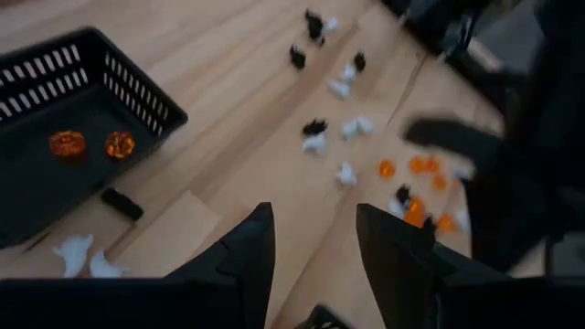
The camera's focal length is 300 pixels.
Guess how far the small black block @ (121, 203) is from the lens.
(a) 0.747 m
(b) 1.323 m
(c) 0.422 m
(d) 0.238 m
(d) 0.238 m

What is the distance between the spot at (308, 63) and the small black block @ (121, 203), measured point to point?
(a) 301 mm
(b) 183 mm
(a) 301 mm

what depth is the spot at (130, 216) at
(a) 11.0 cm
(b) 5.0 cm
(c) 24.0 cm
(c) 24.0 cm

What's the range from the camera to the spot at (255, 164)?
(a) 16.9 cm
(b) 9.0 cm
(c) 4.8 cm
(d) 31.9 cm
(d) 31.9 cm

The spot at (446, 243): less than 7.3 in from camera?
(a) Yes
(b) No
(b) No

